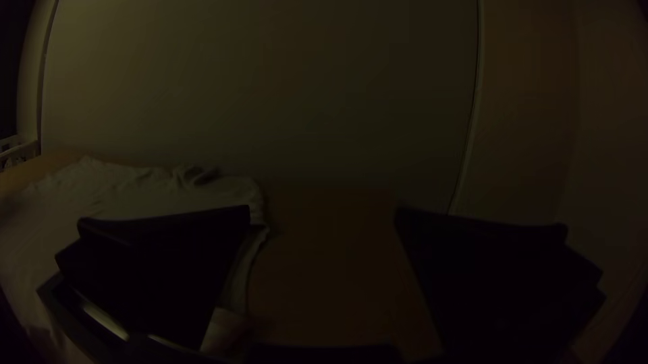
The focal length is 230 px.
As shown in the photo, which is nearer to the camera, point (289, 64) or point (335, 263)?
point (335, 263)

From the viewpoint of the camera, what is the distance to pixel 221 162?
0.567 metres

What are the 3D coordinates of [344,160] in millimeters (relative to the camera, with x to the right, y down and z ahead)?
(57, 16, 604)

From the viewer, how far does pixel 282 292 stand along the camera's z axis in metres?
0.226

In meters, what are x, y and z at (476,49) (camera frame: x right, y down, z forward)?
(0.501, -0.340, 0.576)

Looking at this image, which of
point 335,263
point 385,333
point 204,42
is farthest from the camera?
point 204,42

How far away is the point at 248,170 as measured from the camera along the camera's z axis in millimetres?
580

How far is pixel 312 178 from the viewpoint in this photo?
1.984ft

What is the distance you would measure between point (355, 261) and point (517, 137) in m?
0.741

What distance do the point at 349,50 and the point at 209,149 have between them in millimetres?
441

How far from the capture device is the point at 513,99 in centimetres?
58.0

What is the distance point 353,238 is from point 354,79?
0.384 meters

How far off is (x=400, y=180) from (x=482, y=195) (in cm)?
34.8

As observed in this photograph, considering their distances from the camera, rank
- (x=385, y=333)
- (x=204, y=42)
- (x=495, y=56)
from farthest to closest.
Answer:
(x=495, y=56), (x=204, y=42), (x=385, y=333)

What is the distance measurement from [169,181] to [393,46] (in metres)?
0.654

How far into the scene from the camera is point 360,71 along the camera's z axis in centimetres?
55.9

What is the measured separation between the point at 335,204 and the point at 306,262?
0.203 metres

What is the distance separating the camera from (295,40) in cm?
52.2

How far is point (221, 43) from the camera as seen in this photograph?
0.499m

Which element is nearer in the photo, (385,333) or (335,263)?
(385,333)

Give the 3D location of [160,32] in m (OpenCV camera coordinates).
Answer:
(-0.451, -0.339, 0.463)

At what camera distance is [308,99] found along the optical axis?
0.559 m

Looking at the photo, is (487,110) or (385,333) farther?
(487,110)
